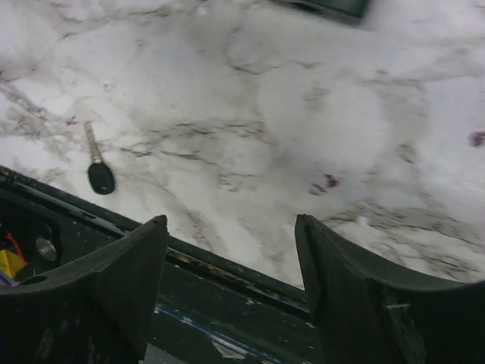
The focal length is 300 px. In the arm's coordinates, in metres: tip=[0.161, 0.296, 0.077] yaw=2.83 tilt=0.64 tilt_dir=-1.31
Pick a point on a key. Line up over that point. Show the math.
Key: at (100, 174)
Going straight down, the gripper lands at: (272, 182)
Gap right in the picture ≈ -0.155 m
Gap up in the picture ≈ -0.008 m (measured in the arm's xy plane; from this camera angle, the point appears above the landing spot)
Picture right, in the arm's axes = (cos(yaw), sin(yaw)) = (cos(2.83), sin(2.83)) = (-0.952, 0.307)
Picture up, in the arm's axes = (-sin(yaw), cos(yaw)) = (-0.307, -0.952)
Move = gap right · picture right + gap up · picture up = -0.155 · (-0.952, 0.307) + (-0.008) · (-0.307, -0.952) = (0.150, -0.040) m
Goal = tip + move = (0.161, 0.296) + (0.150, -0.040) = (0.311, 0.256) m
Distance to move = √(0.150² + (-0.040)²) = 0.155 m
Lined up already (within 0.02 m)? 0.155 ≥ 0.02, so no
